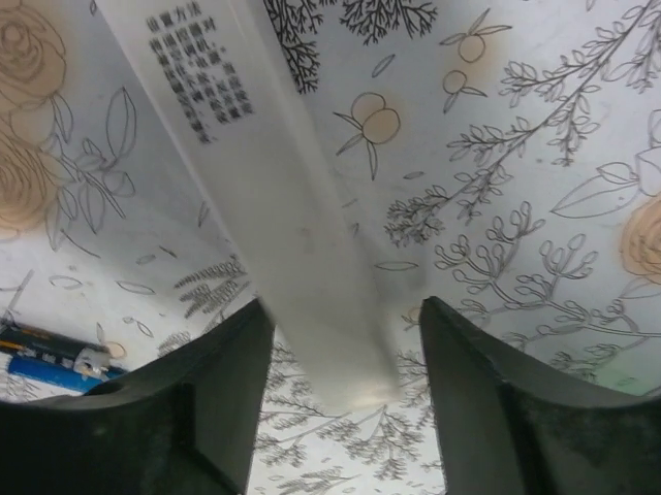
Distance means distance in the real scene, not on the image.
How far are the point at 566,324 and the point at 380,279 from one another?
72 mm

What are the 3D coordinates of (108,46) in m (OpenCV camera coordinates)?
(-0.058, -0.053, 0.119)

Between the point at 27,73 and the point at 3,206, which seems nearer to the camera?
the point at 27,73

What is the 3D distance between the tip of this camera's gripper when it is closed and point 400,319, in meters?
0.024

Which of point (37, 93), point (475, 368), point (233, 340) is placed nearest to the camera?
point (475, 368)

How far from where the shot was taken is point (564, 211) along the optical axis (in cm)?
13.6

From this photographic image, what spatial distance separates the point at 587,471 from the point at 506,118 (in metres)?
0.098

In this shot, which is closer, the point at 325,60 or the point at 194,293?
the point at 325,60

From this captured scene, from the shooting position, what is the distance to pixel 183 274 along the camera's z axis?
15.6 cm

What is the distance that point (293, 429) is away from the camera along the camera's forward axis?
19.7 centimetres

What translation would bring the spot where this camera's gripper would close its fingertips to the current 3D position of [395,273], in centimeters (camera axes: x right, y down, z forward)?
(1.6, -1.1, 0.2)

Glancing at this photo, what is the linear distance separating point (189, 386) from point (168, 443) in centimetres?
1.4

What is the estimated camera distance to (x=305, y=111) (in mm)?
125

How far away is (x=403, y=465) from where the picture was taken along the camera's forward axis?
207mm

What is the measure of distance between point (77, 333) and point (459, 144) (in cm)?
15.4

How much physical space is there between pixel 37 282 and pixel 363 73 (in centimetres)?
13.3

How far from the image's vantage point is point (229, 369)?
0.097m

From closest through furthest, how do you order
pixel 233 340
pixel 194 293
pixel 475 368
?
pixel 475 368 → pixel 233 340 → pixel 194 293

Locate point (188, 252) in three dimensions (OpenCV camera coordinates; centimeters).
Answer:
(-4.7, 0.2, 15.1)

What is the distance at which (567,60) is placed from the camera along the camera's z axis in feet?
0.374

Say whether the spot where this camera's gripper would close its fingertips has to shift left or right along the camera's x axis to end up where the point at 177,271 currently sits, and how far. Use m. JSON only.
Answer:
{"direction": "left", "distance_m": 0.058}

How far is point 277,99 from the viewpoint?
9.9 centimetres

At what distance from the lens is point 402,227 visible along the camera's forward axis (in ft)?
0.466

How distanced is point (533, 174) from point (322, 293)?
7.2 centimetres

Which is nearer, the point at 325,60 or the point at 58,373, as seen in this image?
the point at 325,60

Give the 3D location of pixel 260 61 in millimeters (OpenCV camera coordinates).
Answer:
(-15, -39, 95)

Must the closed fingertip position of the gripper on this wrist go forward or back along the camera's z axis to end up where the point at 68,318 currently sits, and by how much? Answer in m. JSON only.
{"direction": "forward", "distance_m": 0.020}
